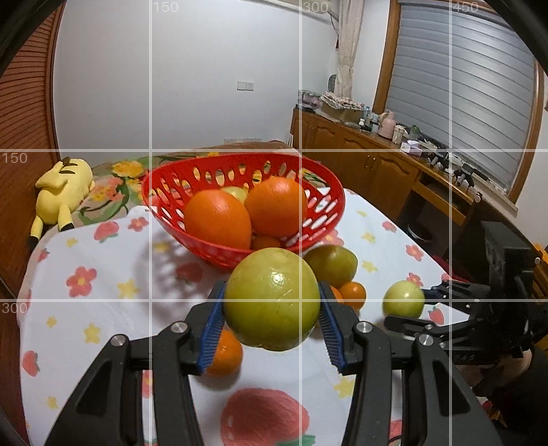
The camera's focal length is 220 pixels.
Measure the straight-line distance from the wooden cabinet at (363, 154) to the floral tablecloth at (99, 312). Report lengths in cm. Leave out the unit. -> 171.7
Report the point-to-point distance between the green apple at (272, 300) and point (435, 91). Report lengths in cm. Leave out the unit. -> 203.1
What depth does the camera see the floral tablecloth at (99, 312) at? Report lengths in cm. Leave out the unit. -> 16.9
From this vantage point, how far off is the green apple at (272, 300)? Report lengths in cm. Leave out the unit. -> 8.7
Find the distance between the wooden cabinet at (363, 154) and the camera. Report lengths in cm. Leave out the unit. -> 150.2
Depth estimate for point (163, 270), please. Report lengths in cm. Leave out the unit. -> 24.1
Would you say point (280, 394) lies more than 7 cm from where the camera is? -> yes
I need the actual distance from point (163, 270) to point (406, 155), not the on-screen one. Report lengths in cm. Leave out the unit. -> 148.8
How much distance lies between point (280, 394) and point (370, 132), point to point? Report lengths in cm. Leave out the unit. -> 192.6
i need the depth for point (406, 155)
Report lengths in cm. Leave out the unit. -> 120.0
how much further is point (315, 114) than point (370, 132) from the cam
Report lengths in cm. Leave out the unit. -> 27.0
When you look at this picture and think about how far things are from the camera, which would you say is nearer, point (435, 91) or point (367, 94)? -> point (435, 91)
